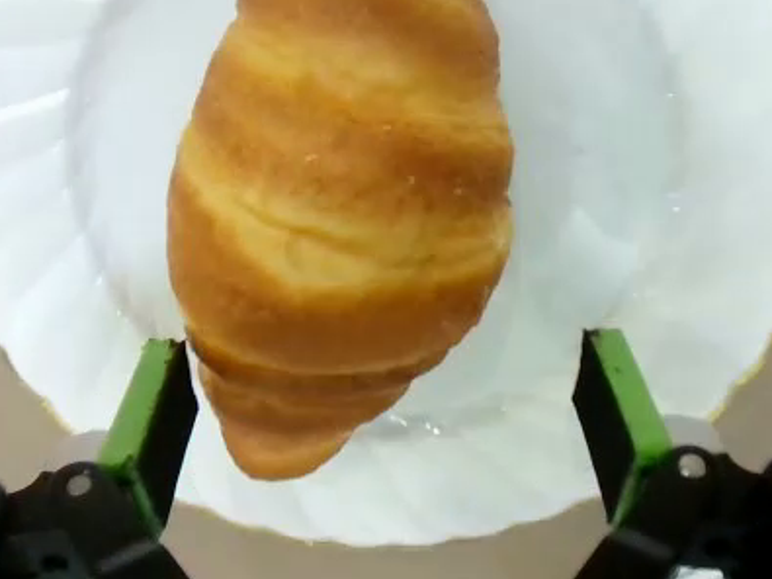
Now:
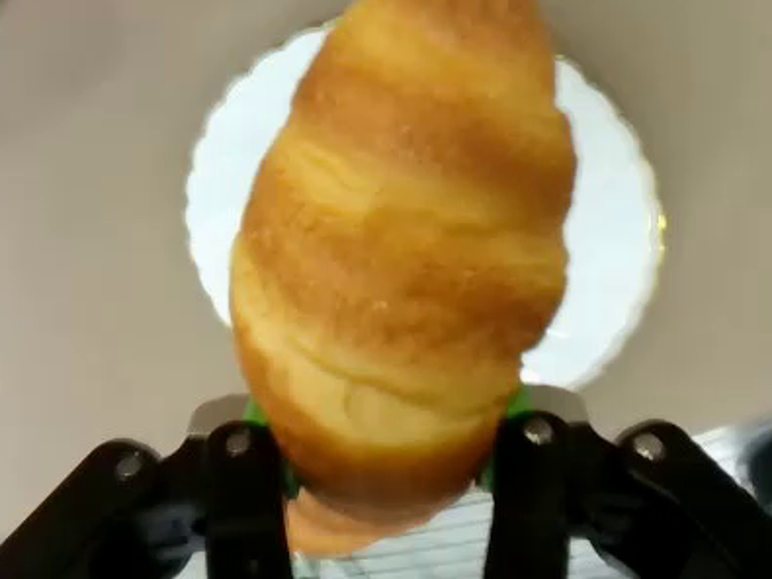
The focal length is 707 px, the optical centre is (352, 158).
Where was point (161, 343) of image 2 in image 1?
out of view
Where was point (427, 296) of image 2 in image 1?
moved
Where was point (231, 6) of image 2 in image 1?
out of view
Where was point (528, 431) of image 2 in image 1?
on the gripper
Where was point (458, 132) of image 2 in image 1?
moved
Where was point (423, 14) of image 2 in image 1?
moved
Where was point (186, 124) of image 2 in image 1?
out of view
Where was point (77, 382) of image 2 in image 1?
out of view
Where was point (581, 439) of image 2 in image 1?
on the gripper
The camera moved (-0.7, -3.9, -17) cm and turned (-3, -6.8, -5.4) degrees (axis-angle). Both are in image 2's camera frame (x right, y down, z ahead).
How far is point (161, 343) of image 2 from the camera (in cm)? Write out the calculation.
Same point in image 1: out of view, so can't triangulate
Depth by eye ≈ 40.2 cm
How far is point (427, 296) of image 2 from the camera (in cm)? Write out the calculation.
Same point in image 1: it moved, so can't triangulate
Depth by eye ≈ 9.3 cm
